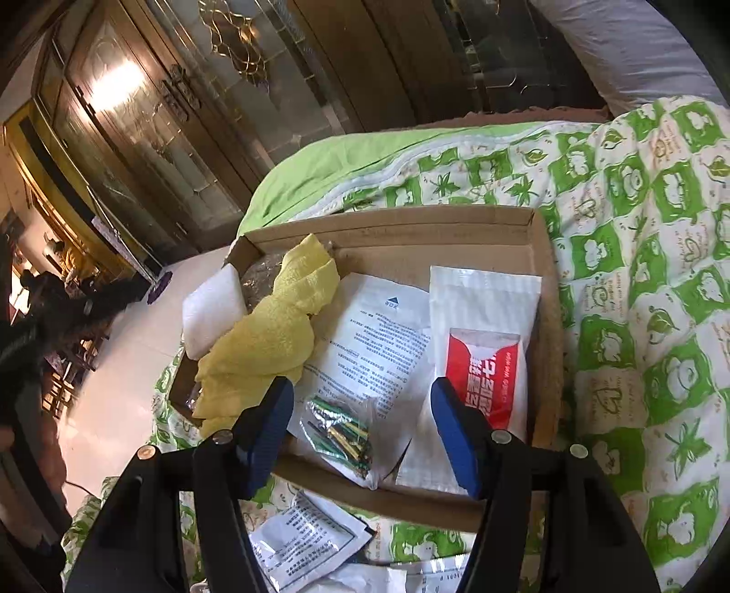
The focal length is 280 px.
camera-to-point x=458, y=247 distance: 21.7 centimeters
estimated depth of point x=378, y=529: 13.4 centimeters
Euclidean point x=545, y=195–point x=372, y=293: 15.5 centimeters
